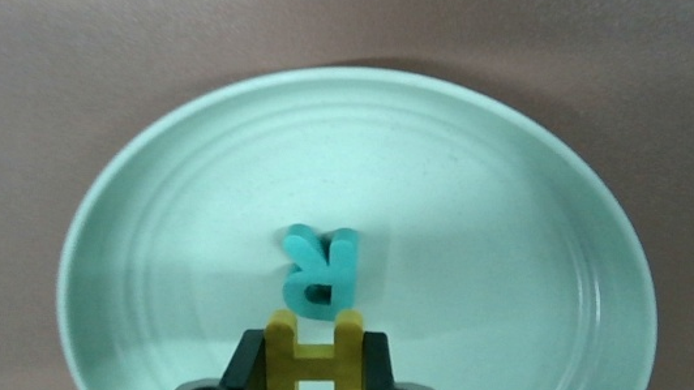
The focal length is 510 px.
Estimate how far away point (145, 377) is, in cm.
20.0
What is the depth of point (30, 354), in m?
0.215
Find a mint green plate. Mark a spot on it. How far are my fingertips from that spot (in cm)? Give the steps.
Where the fingertips would meet: at (314, 375), depth ≈ 16.4 cm
Mint green plate: at (505, 282), depth ≈ 18.1 cm
Forward = object depth − fingertip depth = 18.1 − 16.4 = 1.7 cm
Right of the fingertips ≈ 6.7 cm
Down from the fingertips ≈ -2.7 cm
Total distance = √(forward² + right² + down²) = √(1.7² + 6.7² + (-2.7)²) = 7.4 cm
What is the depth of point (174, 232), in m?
0.182
